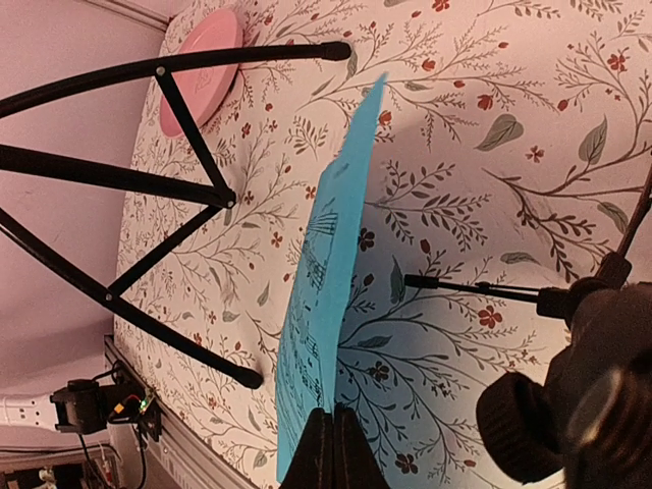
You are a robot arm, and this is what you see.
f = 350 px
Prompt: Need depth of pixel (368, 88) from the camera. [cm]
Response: Maybe 26.1 cm.

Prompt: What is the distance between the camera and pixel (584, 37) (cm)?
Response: Approximately 15.4 cm.

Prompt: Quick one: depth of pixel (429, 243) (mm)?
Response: About 220 mm.

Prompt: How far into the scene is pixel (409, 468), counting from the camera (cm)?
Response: About 20.8 cm.

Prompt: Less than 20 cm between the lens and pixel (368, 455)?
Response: Yes

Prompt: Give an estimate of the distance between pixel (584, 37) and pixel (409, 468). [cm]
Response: Roughly 31.8 cm in a straight line.

